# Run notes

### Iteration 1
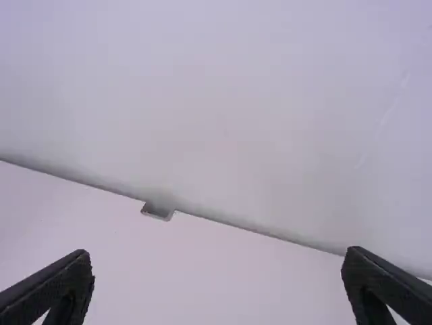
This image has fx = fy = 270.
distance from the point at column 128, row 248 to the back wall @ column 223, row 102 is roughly 308 millimetres
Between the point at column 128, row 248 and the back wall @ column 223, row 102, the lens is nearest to the back wall @ column 223, row 102.
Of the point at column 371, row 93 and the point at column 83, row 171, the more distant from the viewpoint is the point at column 83, row 171.
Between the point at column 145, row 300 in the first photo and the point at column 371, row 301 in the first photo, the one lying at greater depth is the point at column 145, row 300 in the first photo.

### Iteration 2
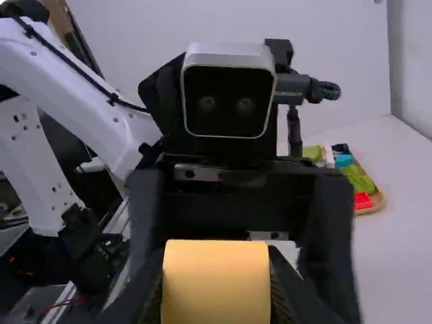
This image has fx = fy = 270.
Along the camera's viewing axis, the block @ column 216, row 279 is 78 millimetres out.
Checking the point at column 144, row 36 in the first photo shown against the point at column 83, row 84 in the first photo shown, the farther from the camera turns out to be the point at column 83, row 84 in the first photo shown.

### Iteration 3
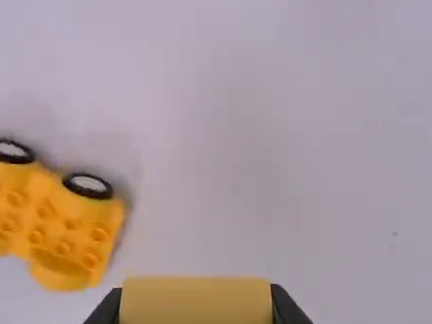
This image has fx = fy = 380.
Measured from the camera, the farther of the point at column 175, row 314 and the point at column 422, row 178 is the point at column 422, row 178.
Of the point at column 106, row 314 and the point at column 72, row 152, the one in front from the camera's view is the point at column 106, row 314.
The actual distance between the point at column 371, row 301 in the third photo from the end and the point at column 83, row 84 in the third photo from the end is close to 494 millimetres.
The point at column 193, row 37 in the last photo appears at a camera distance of 201 millimetres.
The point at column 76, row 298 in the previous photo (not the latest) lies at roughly 451 millimetres from the camera.
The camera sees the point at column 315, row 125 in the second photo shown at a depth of 802 millimetres.
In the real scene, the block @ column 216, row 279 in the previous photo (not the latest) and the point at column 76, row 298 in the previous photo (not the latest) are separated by 486 millimetres, point to point.
